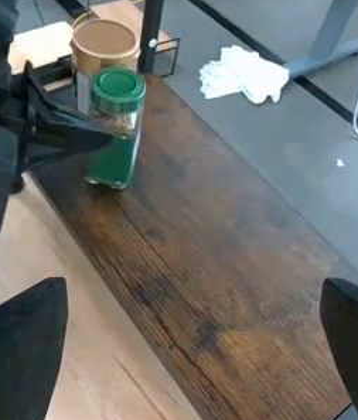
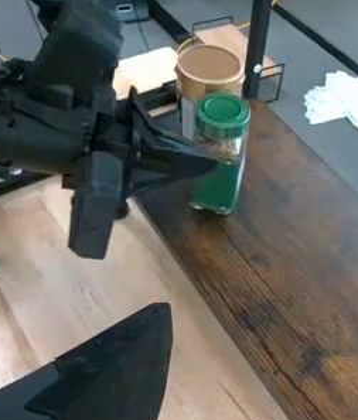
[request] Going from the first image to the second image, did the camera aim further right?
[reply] no
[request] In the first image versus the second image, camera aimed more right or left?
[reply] right
